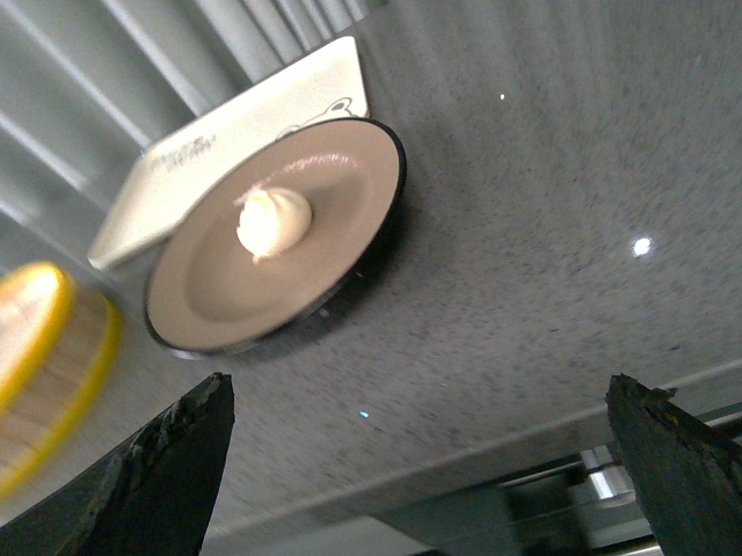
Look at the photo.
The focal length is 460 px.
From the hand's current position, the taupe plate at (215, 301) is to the left.
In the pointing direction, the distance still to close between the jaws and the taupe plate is 21.2 centimeters.
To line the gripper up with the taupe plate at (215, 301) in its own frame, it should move 12.4 centimeters left and 11.2 centimeters down.
